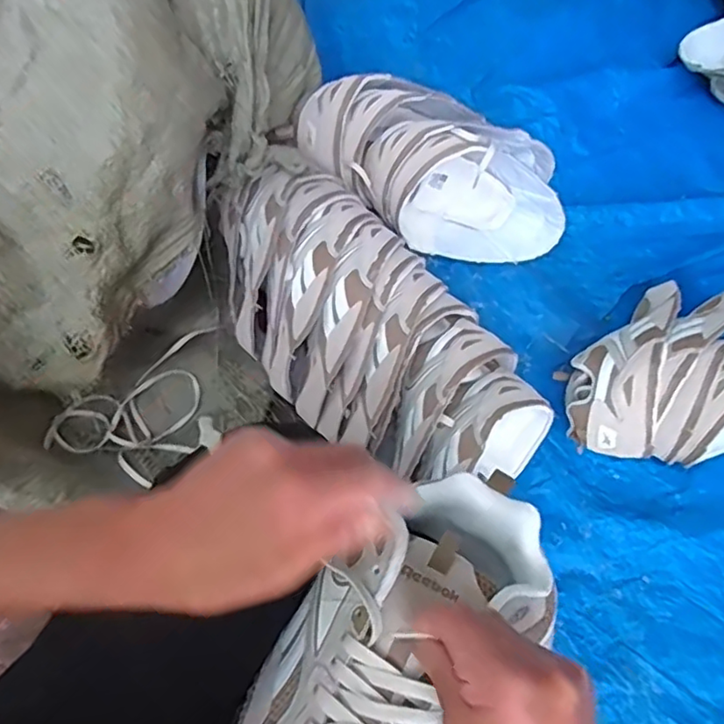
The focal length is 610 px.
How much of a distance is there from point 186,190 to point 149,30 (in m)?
0.137

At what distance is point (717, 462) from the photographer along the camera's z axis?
0.761 meters

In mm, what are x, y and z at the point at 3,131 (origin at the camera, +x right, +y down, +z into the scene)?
(-313, -201, 534)

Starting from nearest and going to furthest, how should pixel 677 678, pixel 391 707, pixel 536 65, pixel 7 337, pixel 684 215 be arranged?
pixel 391 707 < pixel 7 337 < pixel 677 678 < pixel 684 215 < pixel 536 65

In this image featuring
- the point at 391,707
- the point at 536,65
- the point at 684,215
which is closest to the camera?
the point at 391,707

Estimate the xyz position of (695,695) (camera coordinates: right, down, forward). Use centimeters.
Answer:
(36.0, 36.0, 65.9)

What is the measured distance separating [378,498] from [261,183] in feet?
1.800

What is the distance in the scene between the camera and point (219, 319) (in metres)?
0.782

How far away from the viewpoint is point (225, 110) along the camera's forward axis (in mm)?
653

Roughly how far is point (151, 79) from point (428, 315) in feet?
1.130

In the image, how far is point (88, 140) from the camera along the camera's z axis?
532 millimetres

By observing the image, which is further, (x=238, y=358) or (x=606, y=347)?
(x=238, y=358)

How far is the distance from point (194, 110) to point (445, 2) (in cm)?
65.7

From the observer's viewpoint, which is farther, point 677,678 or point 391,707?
point 677,678

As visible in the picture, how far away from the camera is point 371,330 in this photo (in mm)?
658

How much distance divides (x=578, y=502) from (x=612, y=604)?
0.116 meters

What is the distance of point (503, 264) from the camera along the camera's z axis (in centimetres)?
85.2

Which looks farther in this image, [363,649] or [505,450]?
[505,450]

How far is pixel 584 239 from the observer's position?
87.2 cm

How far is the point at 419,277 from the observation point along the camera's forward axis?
0.683 metres

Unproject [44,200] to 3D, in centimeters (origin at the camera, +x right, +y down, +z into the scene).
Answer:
(-28.2, -14.3, 54.3)

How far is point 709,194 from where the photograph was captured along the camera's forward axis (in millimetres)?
910

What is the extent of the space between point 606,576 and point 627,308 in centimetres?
35.5
